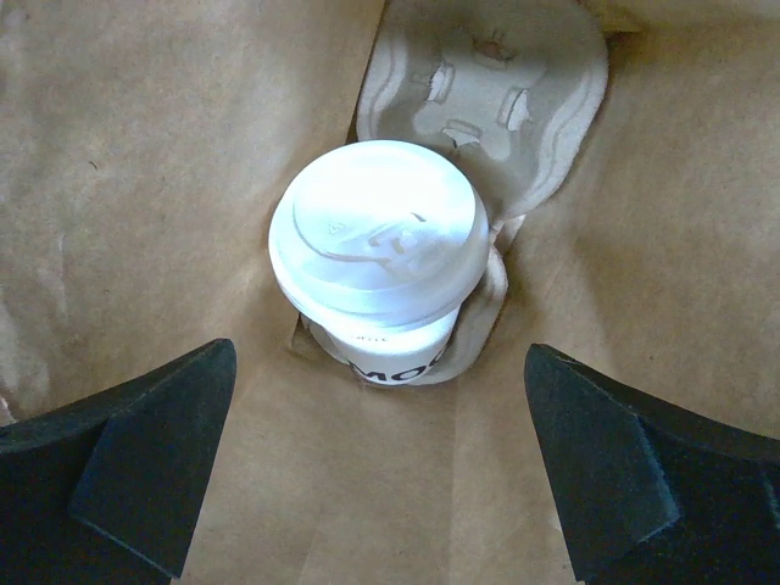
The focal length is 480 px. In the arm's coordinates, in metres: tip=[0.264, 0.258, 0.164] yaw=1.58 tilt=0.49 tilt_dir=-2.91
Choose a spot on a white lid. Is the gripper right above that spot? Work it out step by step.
White lid: pixel (380, 240)
Where the gripper would land: (386, 320)
Offset right in the picture ≈ -0.004 m
Offset up in the picture ≈ 0.025 m
Picture right, in the arm's axes = (cos(yaw), sin(yaw)) = (cos(1.58), sin(1.58)) = (-0.009, 1.000)
Picture up, in the arm's axes = (-sin(yaw), cos(yaw)) = (-1.000, -0.009)
Move = offset right * picture right + offset up * picture up = -0.004 * (-0.009, 1.000) + 0.025 * (-1.000, -0.009) = (-0.025, -0.004) m
Target = tip + move = (0.264, 0.258) + (-0.025, -0.004) = (0.239, 0.254) m
Distance to move = sqrt((-0.025)^2 + (-0.004)^2) = 0.025 m
Lined up (within 0.02 m)? 0.025 >= 0.02, so no
